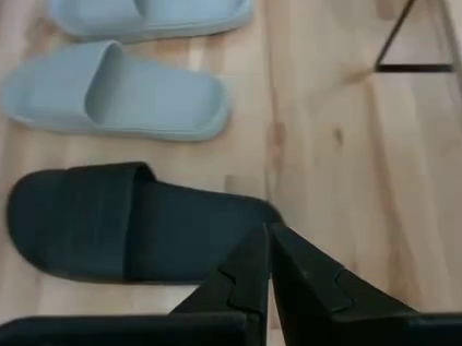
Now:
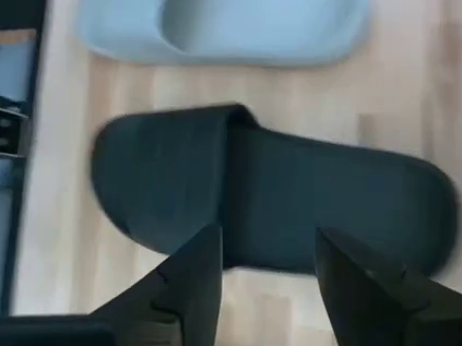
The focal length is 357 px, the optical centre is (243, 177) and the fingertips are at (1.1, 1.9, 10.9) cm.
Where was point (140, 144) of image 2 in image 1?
[60, 192]
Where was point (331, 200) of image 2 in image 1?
[207, 228]
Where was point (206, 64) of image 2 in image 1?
[112, 136]
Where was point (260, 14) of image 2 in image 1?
[157, 104]
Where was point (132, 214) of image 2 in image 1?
[50, 247]
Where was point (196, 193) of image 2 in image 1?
[110, 224]
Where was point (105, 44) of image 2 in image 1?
[30, 114]
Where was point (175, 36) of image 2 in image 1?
[92, 113]
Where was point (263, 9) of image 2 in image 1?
[160, 100]
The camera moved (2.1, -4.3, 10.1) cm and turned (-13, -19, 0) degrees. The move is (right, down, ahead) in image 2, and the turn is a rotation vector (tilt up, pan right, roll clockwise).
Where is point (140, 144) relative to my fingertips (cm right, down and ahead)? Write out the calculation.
Match in image 1: (60, 192)
Lens distortion: small
Corrected for the turn = (60, 192) rotated by (13, 19, 0) degrees = (191, 112)
Disparity in x = 191 - 140 = 51 px
Pixels from centre = 191 - 243 = -52 px
Depth = (focal length × move right - pixels from centre × move ahead) / disparity = (357 × 2.1 - (-52) × 10.1) / 51 = (749.7 - (-525.2)) / 51 = 1274.9 / 51 = 25.0 cm
Right of the camera = (x - centre x) × depth / focal length = (140 - 243) × 25.0 / 357 = -7.2 cm
Down from the camera = (y - centre y) × depth / focal length = (144 - 177) × 25.0 / 357 = -2.3 cm
From the fingertips = (right, down, depth) - fingertips = (-7.2, -2.3, 25.0) - (1.1, 1.9, 10.9) = (-8.3, -4.2, 14.1) cm
Between the fingers? no
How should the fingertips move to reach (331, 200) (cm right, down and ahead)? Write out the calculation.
Match in image 1: (207, 228)
Lens distortion: small
Corrected for the turn = (207, 228) rotated by (13, 19, 0) degrees = (327, 146)
Disparity in y = 146 - 200 = -54 px
Pixels from centre = 146 - 177 = -31 px
Depth = (focal length × move down - pixels from centre × move ahead) / disparity = (357 × (-4.3) - (-31) × 10.1) / (-54) = (-1535.1 - (-313.1)) / (-54) = -1222 / (-54) = 22.6 cm
Right of the camera = (x - centre x) × depth / focal length = (331 - 243) × 22.6 / 357 = 5.6 cm
Down from the camera = (y - centre y) × depth / focal length = (200 - 177) × 22.6 / 357 = 1.5 cm
From the fingertips = (right, down, depth) - fingertips = (5.6, 1.5, 22.6) - (1.1, 1.9, 10.9) = (4.5, -0.4, 11.7) cm
Between the fingers? no
